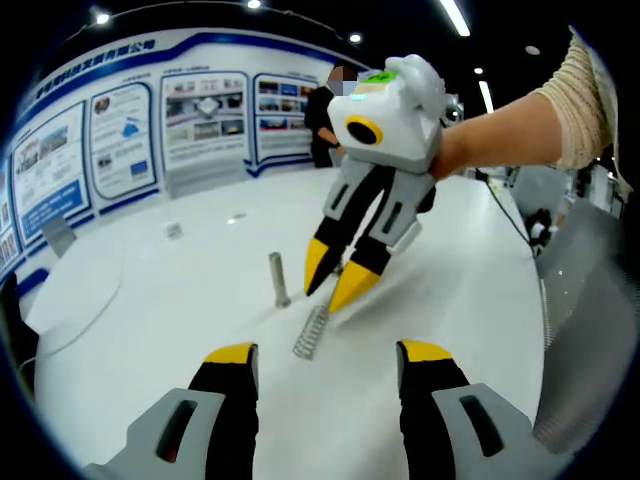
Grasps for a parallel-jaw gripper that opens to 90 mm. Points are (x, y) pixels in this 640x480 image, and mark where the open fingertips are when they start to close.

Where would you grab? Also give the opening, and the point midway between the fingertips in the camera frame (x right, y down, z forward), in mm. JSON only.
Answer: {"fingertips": [[293, 328], [333, 337]], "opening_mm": 37, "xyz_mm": [-10, 76, 174]}

